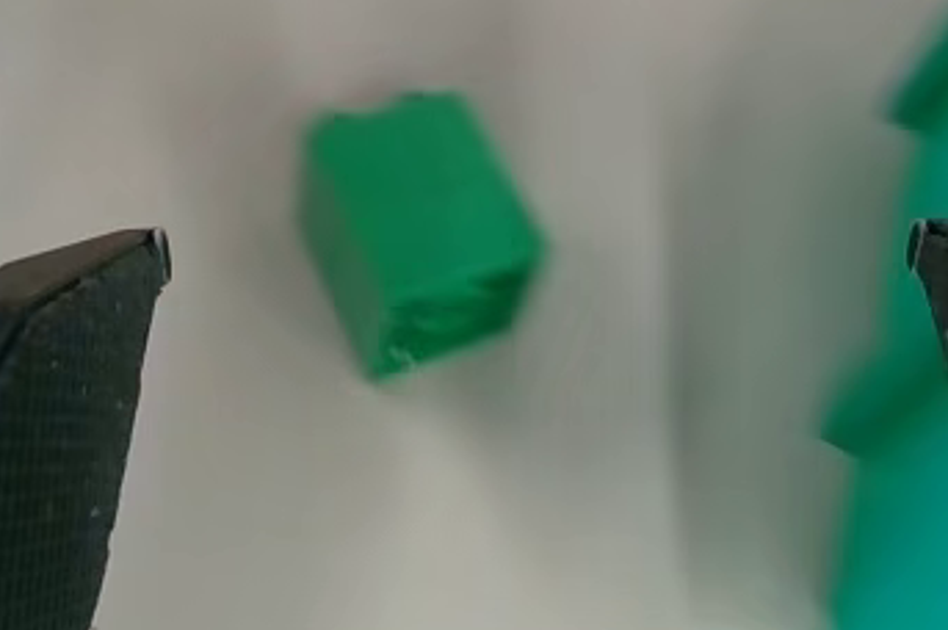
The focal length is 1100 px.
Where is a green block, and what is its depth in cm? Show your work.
Position in the image: (421, 236)
Edges: (371, 114), (467, 343)
Size in pixels = sqrt((467 - 371)^2 + (343 - 114)^2) = 248 px
Real size ≈ 4.7 cm
Depth = focal length * real size / size in pixels = 1100 * 4.7 / 248 = 20.8 cm
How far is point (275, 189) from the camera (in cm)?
22.2
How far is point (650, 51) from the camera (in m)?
0.267
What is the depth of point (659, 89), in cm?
26.0
